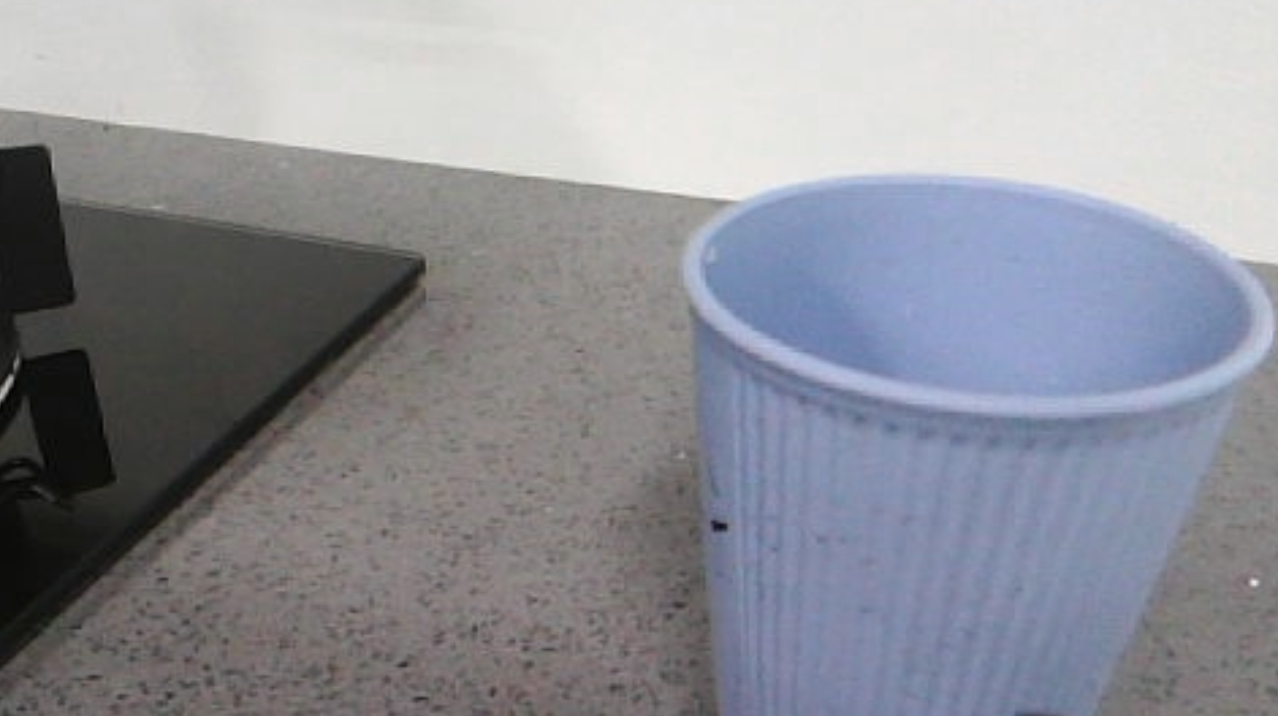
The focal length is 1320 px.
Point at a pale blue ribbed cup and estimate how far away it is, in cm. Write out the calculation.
Pixel: (880, 589)
Opposite edges: (699, 413), (1135, 620)
Span in pixels = √((1135 - 699)² + (620 - 413)²) = 483 px
True span ≈ 7.1 cm
Distance from the camera = focal length × true span / span in pixels = 1320 × 7.1 / 483 = 19.4 cm
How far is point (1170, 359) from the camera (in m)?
0.203
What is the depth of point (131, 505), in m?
0.332
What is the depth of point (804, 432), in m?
0.184
